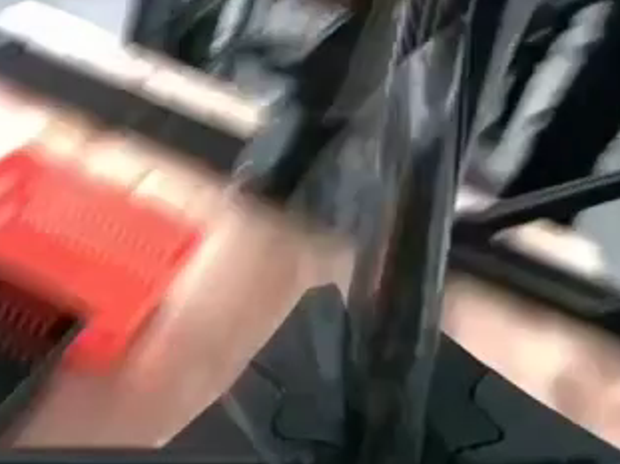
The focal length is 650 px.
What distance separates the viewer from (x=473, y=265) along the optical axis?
2.241 ft

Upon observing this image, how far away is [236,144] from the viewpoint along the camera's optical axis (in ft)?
2.395

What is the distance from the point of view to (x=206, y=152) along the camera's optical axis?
2.265 feet

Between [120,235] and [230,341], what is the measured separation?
113mm

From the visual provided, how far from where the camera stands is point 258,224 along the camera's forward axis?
618 millimetres

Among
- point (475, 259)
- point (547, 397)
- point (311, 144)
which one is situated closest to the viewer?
point (547, 397)

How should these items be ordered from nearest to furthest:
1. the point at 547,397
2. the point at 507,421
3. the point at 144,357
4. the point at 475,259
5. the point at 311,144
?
the point at 507,421
the point at 144,357
the point at 547,397
the point at 311,144
the point at 475,259

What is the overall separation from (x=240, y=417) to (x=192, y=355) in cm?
40.1

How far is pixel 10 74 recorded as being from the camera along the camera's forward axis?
660 millimetres

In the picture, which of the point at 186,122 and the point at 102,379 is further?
the point at 186,122

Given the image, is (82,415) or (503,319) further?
(503,319)

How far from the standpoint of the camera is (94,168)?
59.1cm

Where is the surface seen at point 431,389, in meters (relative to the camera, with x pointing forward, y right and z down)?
(0.072, 0.013, 0.017)

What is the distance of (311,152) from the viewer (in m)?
0.637

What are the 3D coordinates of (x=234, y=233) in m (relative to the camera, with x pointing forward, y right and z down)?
(0.588, -0.069, 0.002)

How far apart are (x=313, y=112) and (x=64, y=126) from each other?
0.248 m

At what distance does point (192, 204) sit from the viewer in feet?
1.978

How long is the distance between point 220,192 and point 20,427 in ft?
1.072

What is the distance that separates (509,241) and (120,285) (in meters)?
0.473

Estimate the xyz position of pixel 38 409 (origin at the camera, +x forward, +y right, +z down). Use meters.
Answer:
(0.370, -0.157, 0.102)

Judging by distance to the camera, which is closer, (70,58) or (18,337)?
(18,337)

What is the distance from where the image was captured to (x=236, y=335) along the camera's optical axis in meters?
0.484

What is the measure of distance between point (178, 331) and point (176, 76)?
454 millimetres
